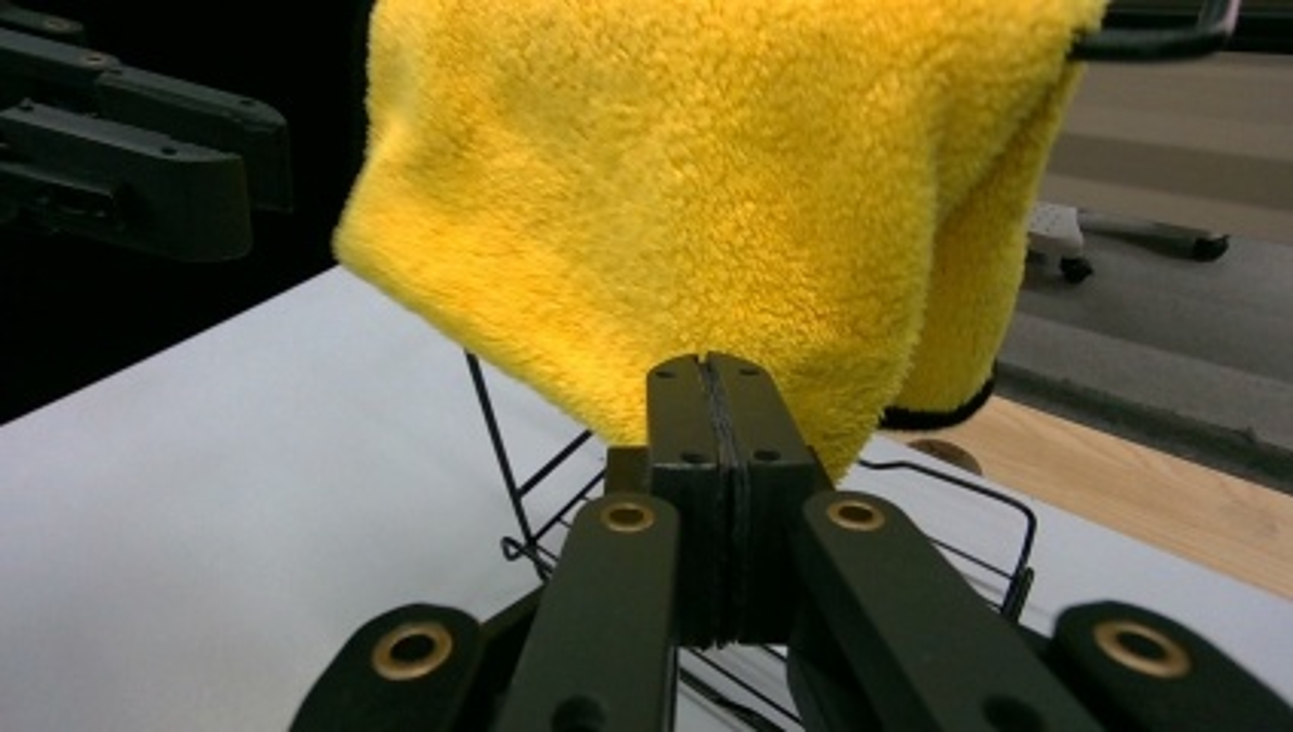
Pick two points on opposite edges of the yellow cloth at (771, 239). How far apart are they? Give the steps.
Real span ≈ 15.4 cm
Endpoints: (336, 239), (1023, 239)
Span in pixels = 1023 - 336 = 687 px
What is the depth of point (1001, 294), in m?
0.14
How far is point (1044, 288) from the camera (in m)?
1.61
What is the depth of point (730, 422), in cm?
8.8
